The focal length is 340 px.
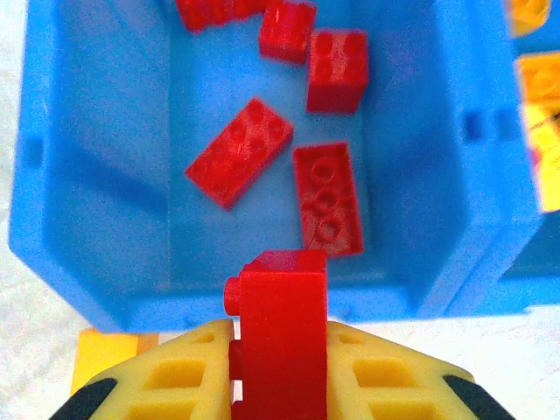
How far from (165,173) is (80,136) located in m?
0.085

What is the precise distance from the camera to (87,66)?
0.444 feet

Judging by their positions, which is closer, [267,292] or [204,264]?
[267,292]

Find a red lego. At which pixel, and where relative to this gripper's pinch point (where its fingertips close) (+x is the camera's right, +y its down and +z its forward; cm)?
[282, 297], offset (0.1, -1.7, -2.1)

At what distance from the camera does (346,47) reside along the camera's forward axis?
0.188m

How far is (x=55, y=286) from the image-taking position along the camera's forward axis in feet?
0.398

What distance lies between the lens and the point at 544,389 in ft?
0.638

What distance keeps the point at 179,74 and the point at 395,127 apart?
0.148 meters

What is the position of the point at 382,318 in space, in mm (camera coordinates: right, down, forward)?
(47, 47, 150)

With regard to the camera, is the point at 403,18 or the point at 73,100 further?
the point at 403,18

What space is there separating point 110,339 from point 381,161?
6.71 inches

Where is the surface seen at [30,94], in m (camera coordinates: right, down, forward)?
(-0.082, -0.039, 0.113)

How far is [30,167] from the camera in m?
0.109

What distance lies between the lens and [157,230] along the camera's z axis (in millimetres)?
196

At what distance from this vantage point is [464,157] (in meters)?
0.105

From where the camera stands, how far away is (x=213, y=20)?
22.6 cm

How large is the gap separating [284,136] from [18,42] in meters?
0.209

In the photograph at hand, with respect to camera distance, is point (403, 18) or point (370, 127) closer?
point (403, 18)
